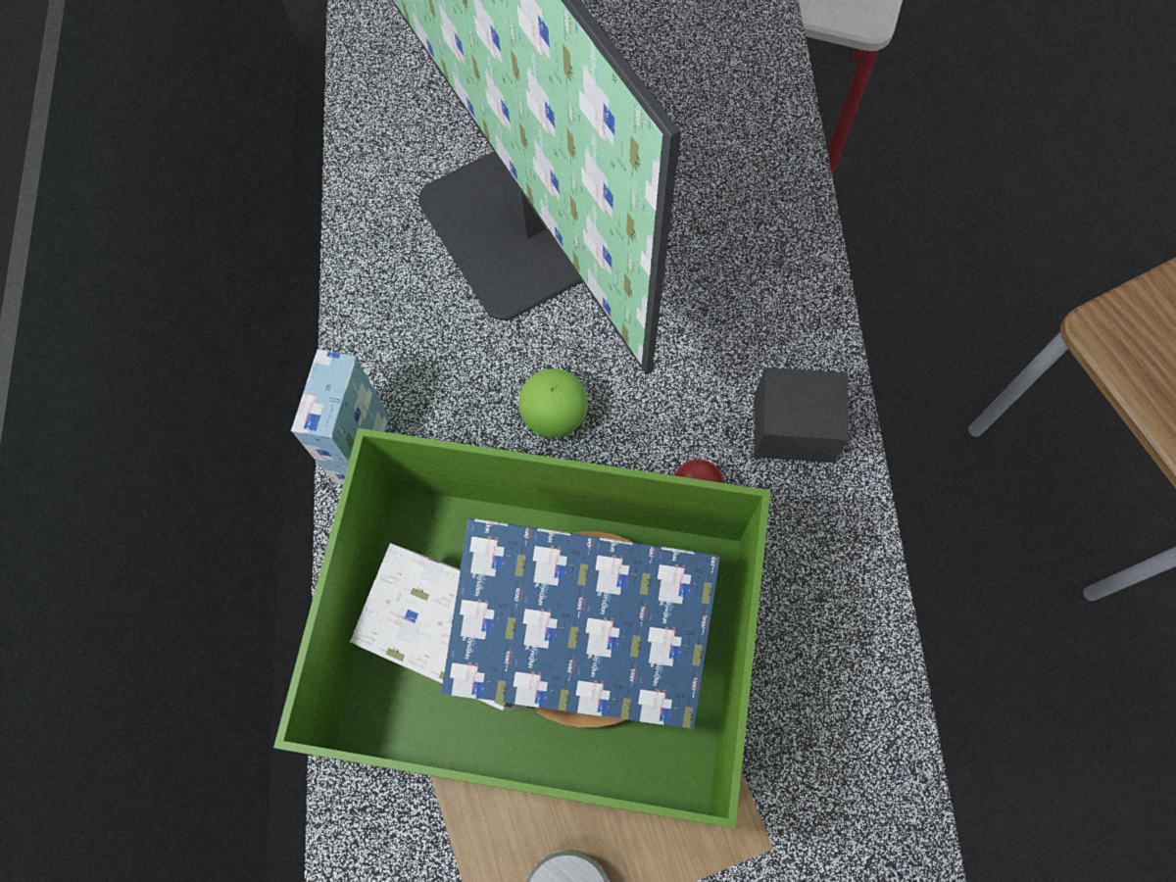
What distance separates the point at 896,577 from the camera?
3.500ft

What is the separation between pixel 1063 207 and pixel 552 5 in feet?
6.059

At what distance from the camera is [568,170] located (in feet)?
2.880

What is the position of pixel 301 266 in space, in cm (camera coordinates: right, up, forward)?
(-63.1, 38.5, 216.3)

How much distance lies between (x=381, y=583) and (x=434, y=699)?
150 mm

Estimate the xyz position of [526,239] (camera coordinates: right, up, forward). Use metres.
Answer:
(-0.075, 0.248, 1.210)

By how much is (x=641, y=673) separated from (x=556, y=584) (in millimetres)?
113

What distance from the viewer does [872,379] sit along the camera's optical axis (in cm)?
205.0

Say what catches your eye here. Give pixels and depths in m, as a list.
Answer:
- book (580,623): 0.896 m

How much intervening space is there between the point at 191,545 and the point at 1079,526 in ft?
5.355

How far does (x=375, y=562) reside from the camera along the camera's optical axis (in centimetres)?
106.5

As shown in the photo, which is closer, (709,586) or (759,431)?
(709,586)

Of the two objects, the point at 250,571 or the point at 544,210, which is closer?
the point at 544,210

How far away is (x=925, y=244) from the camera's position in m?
2.162

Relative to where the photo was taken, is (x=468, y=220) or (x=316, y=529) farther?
(x=468, y=220)

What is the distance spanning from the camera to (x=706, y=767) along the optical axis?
99.8 cm

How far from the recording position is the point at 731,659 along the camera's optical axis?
38.66 inches

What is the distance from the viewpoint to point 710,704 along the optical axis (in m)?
1.020
